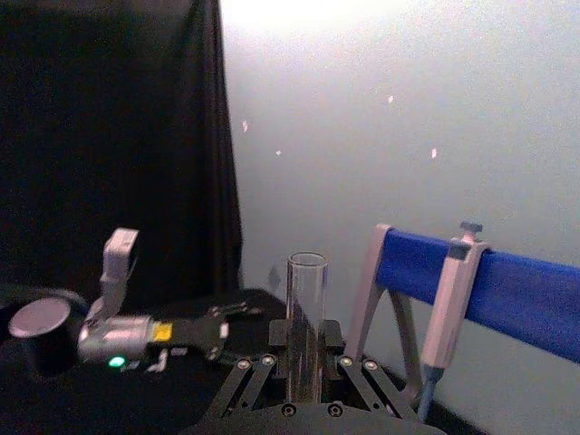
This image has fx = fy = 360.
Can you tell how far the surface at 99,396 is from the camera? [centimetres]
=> About 54.7 centimetres.
